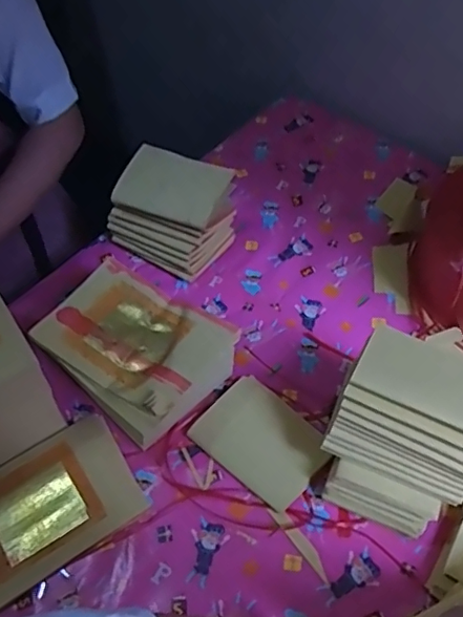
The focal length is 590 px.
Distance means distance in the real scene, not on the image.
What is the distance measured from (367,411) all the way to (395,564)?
0.655ft

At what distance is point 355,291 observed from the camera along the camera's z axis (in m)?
0.900

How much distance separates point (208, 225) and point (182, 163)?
0.097m

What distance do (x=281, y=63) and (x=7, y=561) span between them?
1.506m

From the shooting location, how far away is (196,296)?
0.925 meters

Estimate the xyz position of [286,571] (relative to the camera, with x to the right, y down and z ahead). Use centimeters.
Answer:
(6.4, 30.7, 67.1)

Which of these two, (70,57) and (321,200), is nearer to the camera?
(321,200)

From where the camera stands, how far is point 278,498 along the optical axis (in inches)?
28.16

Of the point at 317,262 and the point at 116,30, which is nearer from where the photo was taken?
the point at 317,262

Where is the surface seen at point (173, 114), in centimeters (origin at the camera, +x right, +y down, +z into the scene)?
(-16.1, -54.0, 168.0)

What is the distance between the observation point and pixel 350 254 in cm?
93.5

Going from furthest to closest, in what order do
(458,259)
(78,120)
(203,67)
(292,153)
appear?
(203,67) > (292,153) > (78,120) > (458,259)

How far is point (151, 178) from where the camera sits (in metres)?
0.868

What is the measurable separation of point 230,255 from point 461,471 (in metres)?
0.502

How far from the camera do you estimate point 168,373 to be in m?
0.714

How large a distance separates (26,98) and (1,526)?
1.895ft

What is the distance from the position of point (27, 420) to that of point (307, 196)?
1.876 ft

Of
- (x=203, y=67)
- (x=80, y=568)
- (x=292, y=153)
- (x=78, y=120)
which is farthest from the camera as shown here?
(x=203, y=67)

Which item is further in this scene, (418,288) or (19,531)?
(418,288)

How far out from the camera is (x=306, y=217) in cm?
97.6

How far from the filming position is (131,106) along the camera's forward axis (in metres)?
1.599

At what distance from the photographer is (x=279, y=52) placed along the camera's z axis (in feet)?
5.600

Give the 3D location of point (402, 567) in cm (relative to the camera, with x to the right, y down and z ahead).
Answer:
(19.8, 29.9, 66.0)
